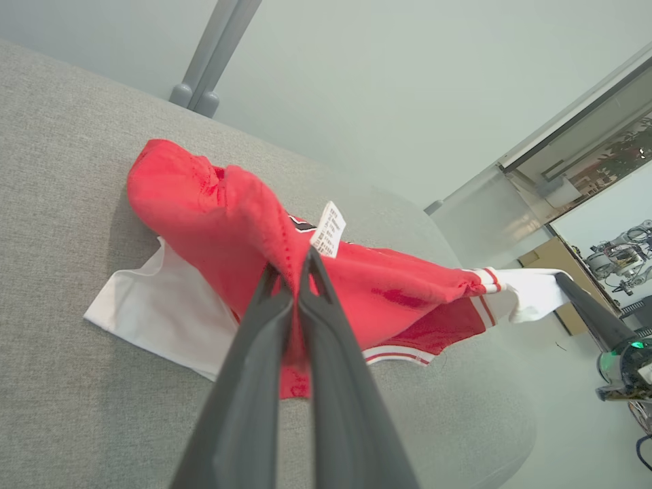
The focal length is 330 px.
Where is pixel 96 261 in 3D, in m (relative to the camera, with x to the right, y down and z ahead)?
(-0.169, 0.013, 0.226)

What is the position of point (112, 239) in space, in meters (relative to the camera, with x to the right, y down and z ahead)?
(-0.168, -0.004, 0.242)

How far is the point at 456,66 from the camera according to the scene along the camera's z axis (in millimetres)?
847

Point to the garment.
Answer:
(229, 225)

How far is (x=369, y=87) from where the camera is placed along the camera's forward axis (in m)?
0.822

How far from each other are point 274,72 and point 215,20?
164 millimetres

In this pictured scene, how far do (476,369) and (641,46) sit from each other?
41.59 inches

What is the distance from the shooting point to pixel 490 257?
239.9 centimetres

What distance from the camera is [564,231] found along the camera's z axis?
355.7 cm

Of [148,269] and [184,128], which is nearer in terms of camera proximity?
[148,269]

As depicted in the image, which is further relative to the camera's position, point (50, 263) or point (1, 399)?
point (50, 263)

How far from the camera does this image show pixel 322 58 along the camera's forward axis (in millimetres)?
724

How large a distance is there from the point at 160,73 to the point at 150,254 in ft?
1.815

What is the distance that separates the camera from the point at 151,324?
231 mm

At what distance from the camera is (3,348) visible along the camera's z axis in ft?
0.550

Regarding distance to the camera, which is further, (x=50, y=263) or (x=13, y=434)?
(x=50, y=263)

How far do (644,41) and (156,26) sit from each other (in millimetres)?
1250

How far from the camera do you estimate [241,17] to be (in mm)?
602
